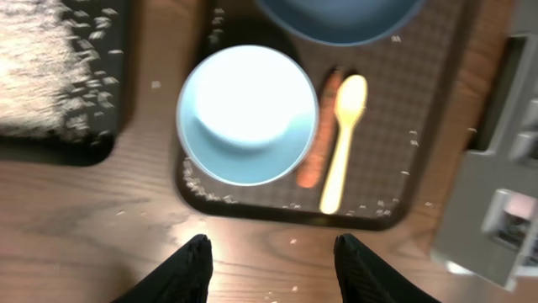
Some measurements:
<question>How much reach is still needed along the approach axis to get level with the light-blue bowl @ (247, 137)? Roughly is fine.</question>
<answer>19 centimetres from the fingertips.</answer>
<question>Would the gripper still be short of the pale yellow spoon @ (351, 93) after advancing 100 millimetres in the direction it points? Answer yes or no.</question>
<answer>yes</answer>
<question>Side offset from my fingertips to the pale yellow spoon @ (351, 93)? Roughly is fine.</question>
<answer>Approximately 9 centimetres to the right.</answer>
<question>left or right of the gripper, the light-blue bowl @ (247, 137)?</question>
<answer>From what I can see, left.</answer>
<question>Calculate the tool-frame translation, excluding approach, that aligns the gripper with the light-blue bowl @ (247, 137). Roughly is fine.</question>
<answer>The gripper should go 2 centimetres to the left and 4 centimetres down.</answer>
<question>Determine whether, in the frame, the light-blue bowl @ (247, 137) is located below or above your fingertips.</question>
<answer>In the frame, the light-blue bowl @ (247, 137) is above the fingertips.</answer>
